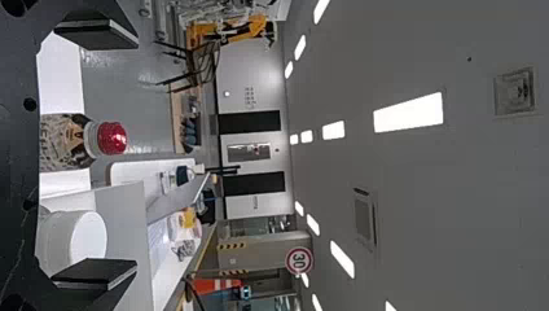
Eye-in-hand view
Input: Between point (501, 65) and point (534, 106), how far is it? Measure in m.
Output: 0.33m
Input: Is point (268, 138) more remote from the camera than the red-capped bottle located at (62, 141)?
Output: yes
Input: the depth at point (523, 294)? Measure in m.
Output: 1.63m
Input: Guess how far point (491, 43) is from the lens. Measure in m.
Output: 1.74m
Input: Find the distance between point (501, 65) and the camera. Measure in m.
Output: 1.68m
